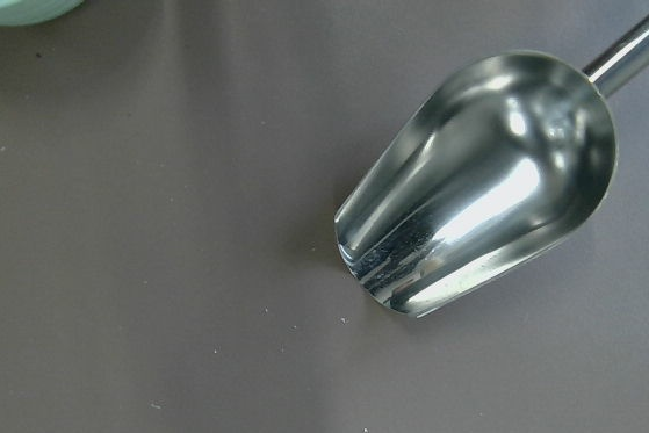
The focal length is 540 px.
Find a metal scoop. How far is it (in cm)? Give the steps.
Pixel: (499, 165)
Opposite edges: (464, 68), (601, 199)
Size in the image = √((601 - 464)² + (199 - 68)²) = 190 px
Physical size ≈ 9.3 cm
Depth = focal length · physical size / size in the image = 540 · 9.3 / 190 = 26.4 cm
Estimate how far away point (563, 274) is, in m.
0.296
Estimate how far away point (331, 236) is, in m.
0.303
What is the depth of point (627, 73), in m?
0.261
